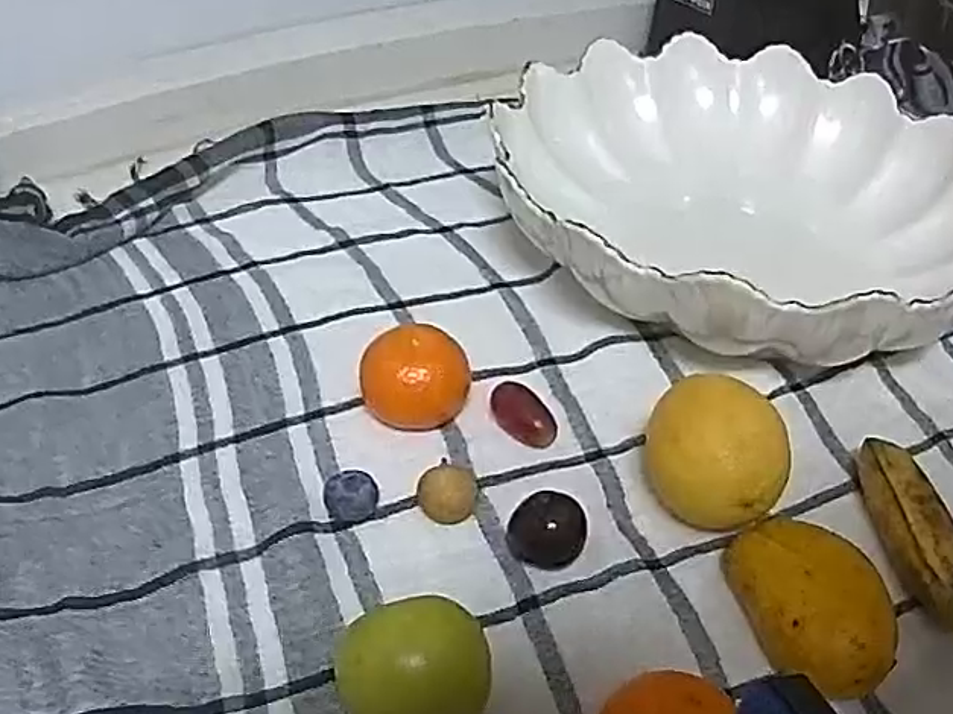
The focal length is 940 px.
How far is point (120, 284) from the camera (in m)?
0.50
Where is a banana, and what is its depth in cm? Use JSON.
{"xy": [918, 540], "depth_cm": 29.8}
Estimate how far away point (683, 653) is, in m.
0.30
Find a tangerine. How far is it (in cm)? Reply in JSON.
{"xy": [414, 377], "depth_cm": 37.9}
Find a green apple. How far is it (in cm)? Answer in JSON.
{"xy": [414, 672], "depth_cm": 26.7}
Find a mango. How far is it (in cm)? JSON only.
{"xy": [809, 608], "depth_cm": 27.5}
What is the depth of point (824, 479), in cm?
35.4
